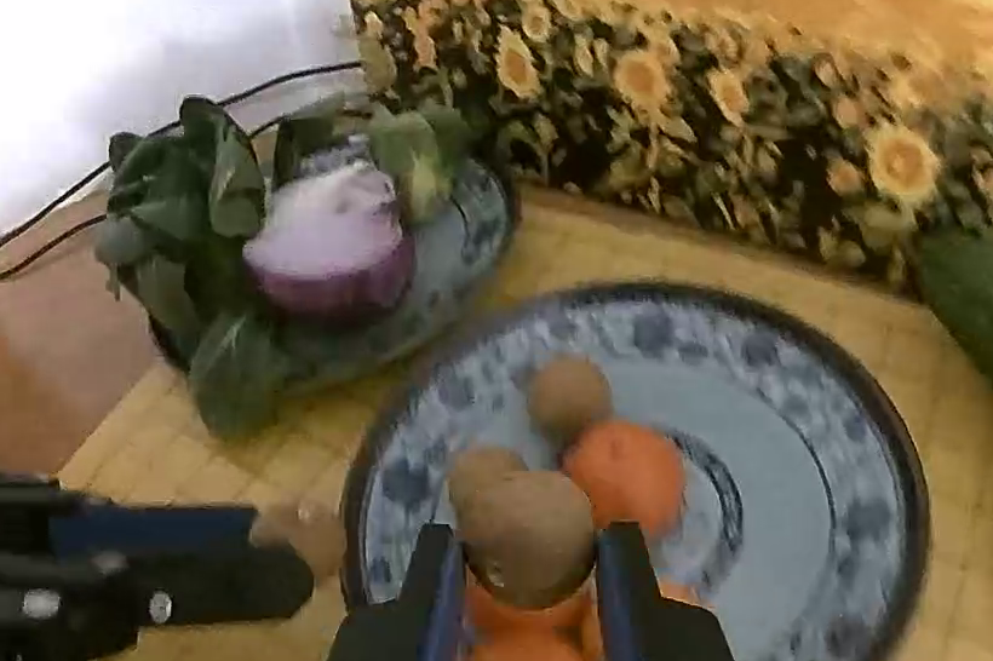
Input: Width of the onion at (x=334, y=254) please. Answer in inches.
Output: 2.2 inches
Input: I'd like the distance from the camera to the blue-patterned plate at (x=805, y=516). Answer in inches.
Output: 8.4 inches
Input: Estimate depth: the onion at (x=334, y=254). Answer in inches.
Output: 10.0 inches
